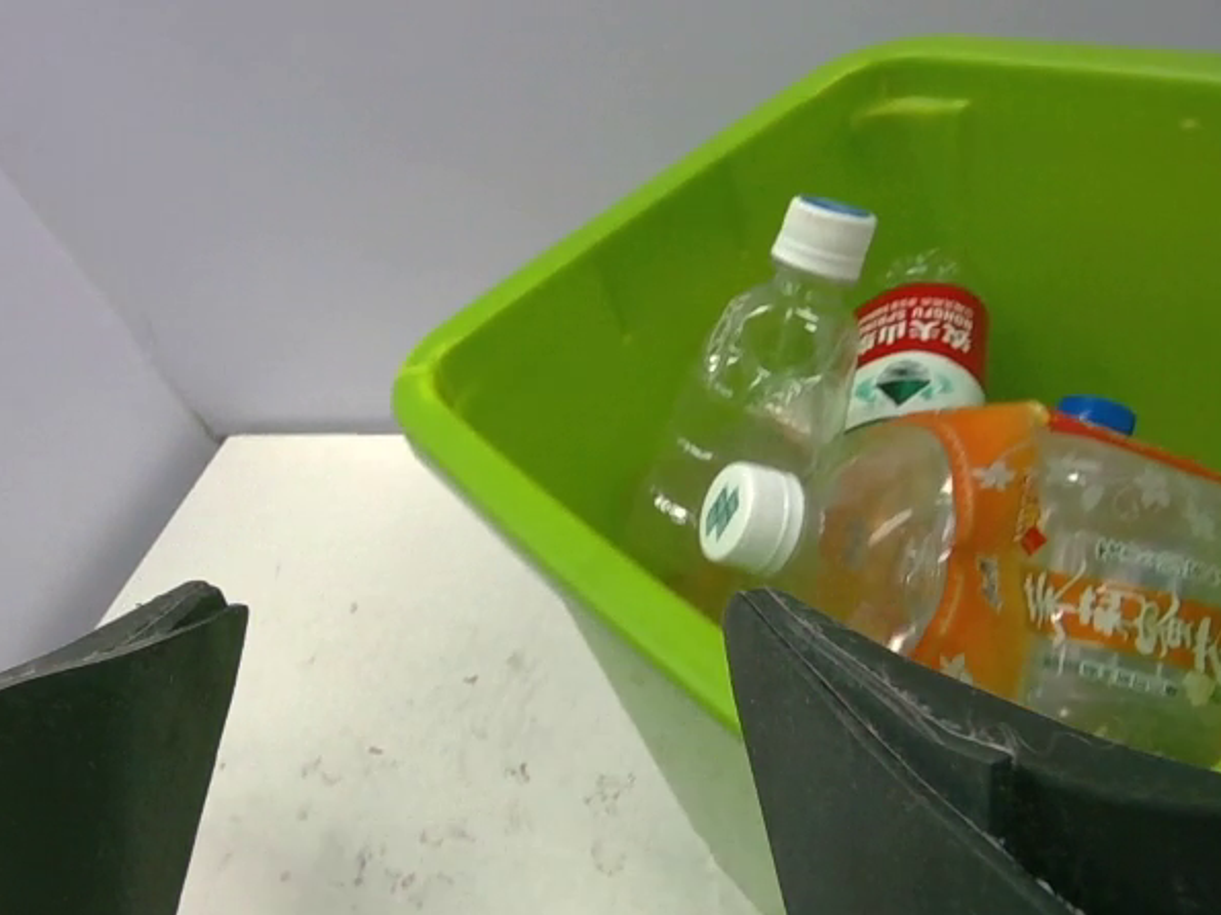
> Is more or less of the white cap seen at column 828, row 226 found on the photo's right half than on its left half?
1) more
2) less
1
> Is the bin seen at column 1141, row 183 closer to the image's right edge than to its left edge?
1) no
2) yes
2
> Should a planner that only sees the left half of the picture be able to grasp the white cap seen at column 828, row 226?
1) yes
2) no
2
